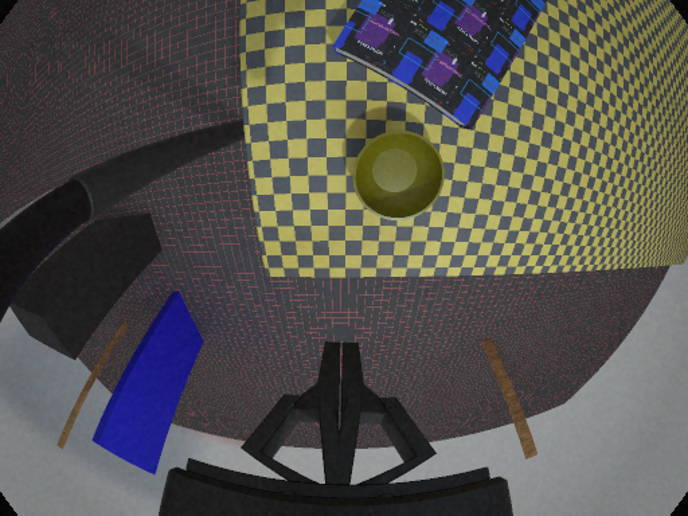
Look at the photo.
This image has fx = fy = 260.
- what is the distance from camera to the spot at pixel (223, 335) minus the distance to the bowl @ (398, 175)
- approx. 144.9 cm
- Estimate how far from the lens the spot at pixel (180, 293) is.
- approx. 151.4 cm
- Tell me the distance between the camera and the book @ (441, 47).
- approx. 18.2 cm
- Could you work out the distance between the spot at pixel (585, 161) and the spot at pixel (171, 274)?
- approx. 192.0 cm
